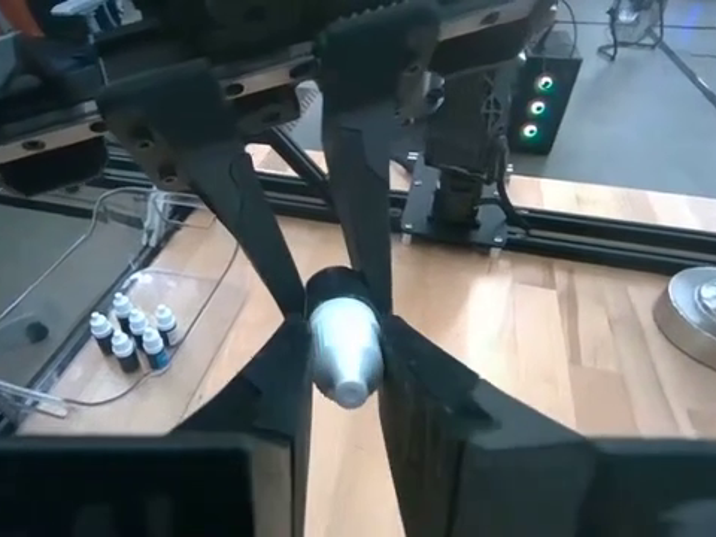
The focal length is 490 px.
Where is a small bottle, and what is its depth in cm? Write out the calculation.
Position in the image: (123, 343)
Endpoints: (118, 332), (131, 372)
Apparent size = sqrt((131 - 118)^2 + (372 - 332)^2) = 42 px
Actual size: about 4.2 cm
Depth = focal length * actual size / apparent size = 490 * 4.2 / 42 = 49.0 cm
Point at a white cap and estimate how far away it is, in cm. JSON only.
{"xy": [152, 340], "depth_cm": 45.1}
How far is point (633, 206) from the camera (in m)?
0.65
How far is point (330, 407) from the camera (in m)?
0.43
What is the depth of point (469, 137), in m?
0.51
